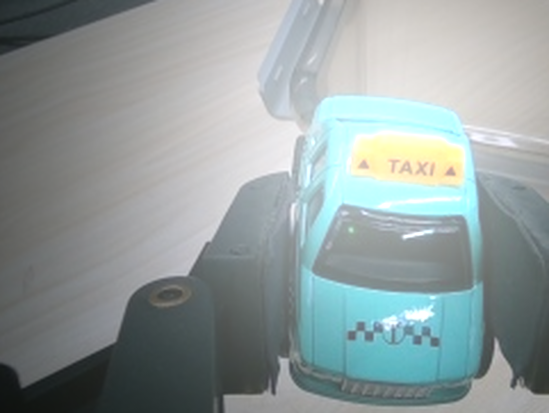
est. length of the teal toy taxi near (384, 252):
6.5 cm
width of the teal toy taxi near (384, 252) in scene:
3.4 cm
